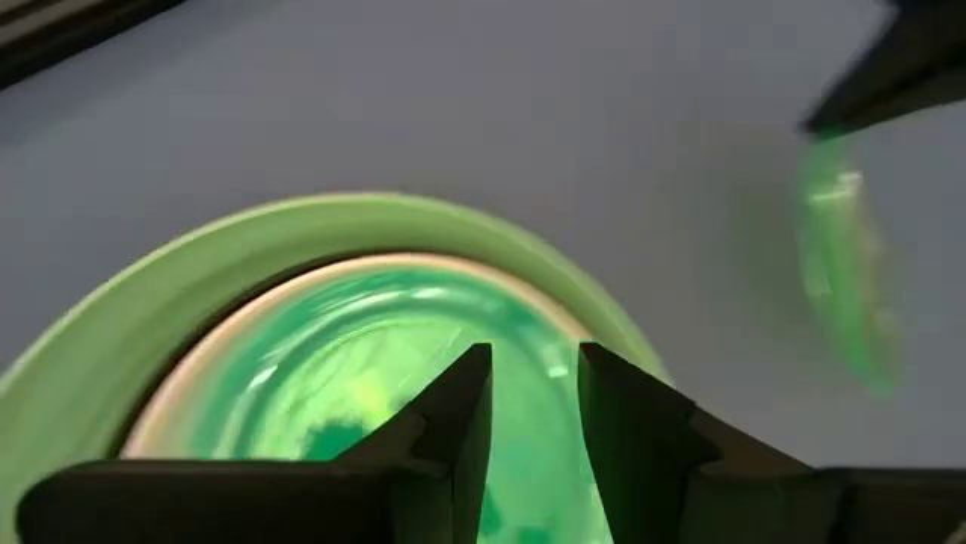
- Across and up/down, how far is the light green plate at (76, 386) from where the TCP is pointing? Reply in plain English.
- 153 mm to the left and 38 mm down in the gripper's own frame.
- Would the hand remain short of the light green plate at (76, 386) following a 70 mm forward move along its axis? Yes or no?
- No
